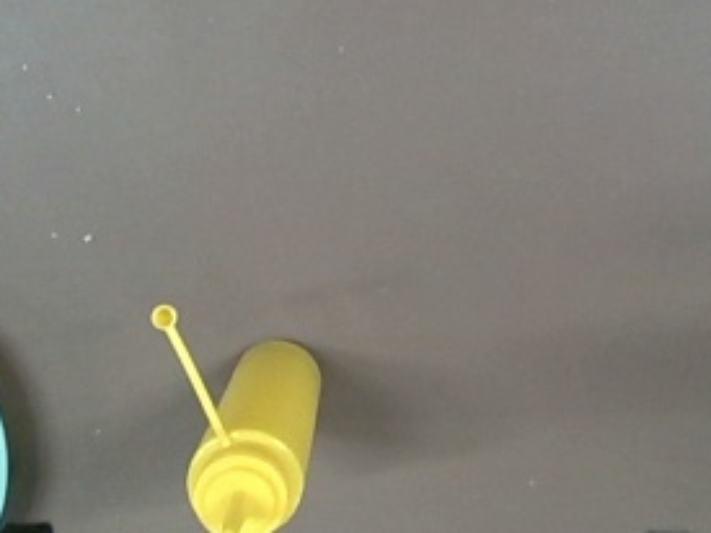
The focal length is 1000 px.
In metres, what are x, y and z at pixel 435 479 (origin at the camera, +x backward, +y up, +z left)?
(-0.567, -0.118, -0.046)

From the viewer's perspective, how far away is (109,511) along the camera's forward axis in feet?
1.894

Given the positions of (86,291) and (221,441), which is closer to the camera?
(221,441)

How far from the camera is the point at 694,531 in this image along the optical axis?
1.863ft

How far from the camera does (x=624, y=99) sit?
20.52 inches

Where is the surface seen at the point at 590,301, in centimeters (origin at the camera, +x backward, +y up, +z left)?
(-54.3, -1.9, -12.9)

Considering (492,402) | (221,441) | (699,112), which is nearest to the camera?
(221,441)

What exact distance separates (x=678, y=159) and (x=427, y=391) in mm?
186

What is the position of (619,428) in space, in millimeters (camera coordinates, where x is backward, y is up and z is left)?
(-556, -89, -147)

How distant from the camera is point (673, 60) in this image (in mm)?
517

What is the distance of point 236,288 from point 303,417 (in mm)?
106

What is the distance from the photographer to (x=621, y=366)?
549 mm

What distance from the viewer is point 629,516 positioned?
56.7cm

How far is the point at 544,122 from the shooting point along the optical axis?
0.525 m

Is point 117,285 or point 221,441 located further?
point 117,285

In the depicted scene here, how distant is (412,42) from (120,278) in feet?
0.660

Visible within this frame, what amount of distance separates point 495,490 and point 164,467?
184 millimetres

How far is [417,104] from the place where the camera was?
1.726ft

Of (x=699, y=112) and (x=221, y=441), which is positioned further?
(x=699, y=112)

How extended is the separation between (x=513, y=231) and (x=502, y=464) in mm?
131

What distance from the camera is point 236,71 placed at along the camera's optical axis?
0.526 meters

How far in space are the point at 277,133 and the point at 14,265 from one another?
15.9cm

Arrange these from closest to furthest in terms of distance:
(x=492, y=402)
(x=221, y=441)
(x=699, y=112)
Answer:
(x=221, y=441) < (x=699, y=112) < (x=492, y=402)
